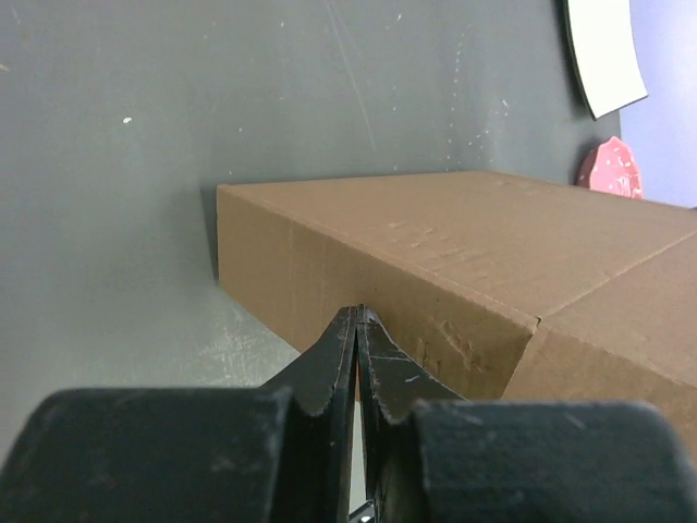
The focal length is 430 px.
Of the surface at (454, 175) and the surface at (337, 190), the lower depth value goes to the surface at (337, 190).
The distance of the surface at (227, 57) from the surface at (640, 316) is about 25.0 cm.
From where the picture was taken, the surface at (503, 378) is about 11.8 cm away.
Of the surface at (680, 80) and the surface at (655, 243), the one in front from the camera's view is the surface at (655, 243).
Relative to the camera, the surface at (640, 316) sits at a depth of 12.2 cm.
